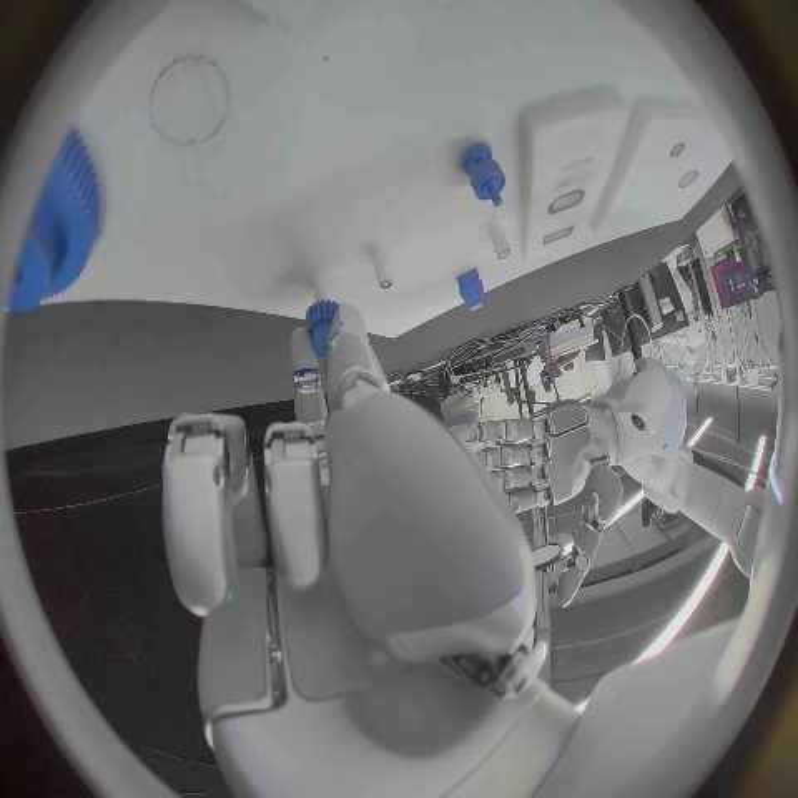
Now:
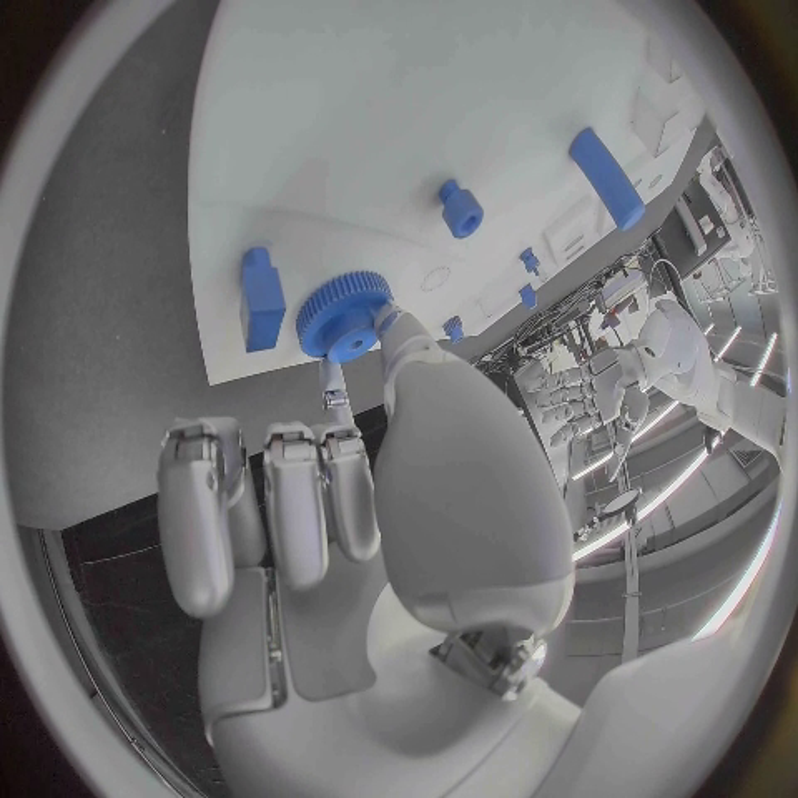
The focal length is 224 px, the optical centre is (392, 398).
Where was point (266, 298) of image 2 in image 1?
moved
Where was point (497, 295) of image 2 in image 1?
[416, 263]
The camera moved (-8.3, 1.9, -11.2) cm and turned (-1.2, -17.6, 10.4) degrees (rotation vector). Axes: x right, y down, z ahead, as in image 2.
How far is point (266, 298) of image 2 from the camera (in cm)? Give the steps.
In image 1: it moved, so can't triangulate
Depth by eye ~ 6.6 cm
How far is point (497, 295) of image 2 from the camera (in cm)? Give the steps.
In image 1: (416, 263)
Lens distortion: too large to triangulate
Depth by eye ~ 24.2 cm
